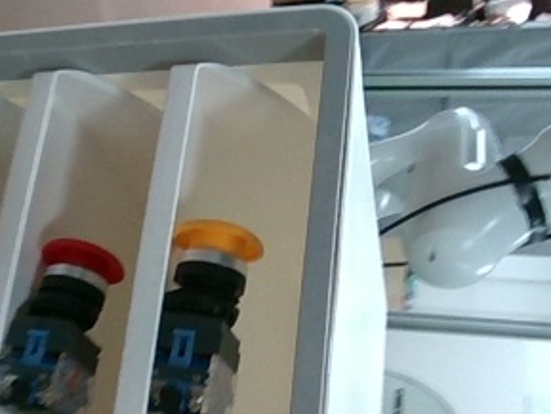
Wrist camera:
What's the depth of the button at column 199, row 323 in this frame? 0.274 meters or so.
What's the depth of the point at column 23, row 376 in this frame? 0.279 meters or so.
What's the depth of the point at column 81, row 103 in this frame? 0.332 meters or so.
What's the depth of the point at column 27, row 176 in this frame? 0.304 meters or so.
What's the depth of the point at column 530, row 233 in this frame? 0.906 meters or so.
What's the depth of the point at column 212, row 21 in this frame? 0.312 meters or so.
